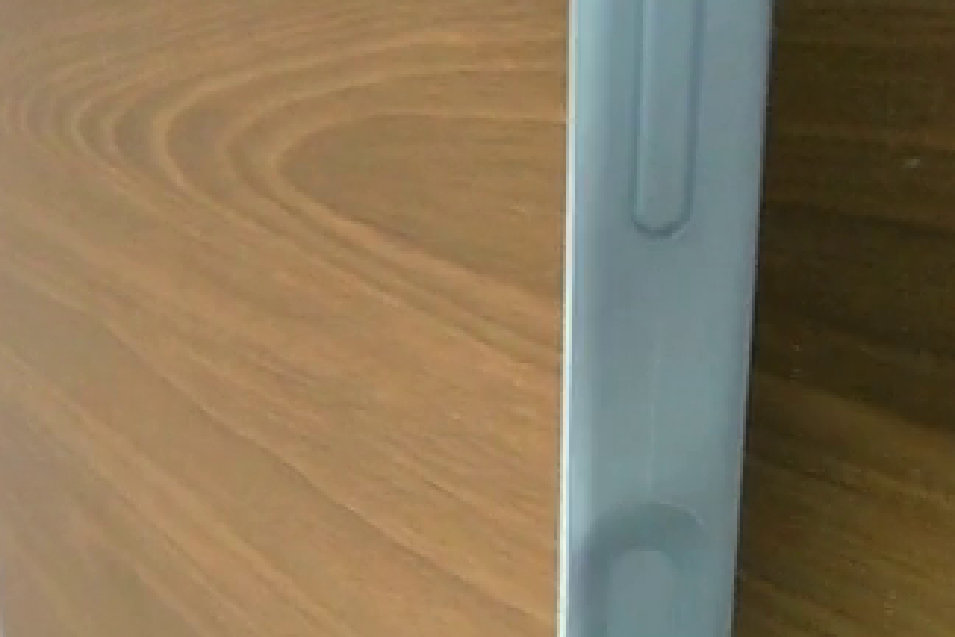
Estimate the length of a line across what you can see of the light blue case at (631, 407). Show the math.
Real span ~ 1.3 cm
Opposite edges: (563, 406), (740, 411)
Span in the image = sqrt((740 - 563)**2 + (411 - 406)**2) = 177 px
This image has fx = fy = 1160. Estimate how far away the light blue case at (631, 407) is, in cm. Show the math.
Depth = focal length * real span / span in the image = 1160 * 1.3 / 177 = 8.5 cm
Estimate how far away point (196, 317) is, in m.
0.277
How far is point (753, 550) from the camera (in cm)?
14.3
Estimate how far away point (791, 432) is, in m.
0.135
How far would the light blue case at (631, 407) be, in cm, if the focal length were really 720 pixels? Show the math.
Depth = focal length * real span / span in the image = 720 * 1.3 / 177 = 5.3 cm
